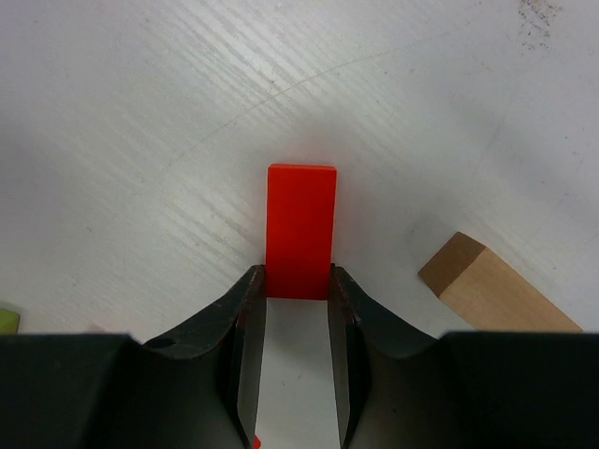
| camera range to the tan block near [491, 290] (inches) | 5.0 |
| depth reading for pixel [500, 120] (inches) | 5.4 |
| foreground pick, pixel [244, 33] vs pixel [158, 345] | pixel [158, 345] |
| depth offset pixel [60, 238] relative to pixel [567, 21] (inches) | 0.8 |
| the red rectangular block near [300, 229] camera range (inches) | 5.3 |
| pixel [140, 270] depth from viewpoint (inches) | 6.0 |
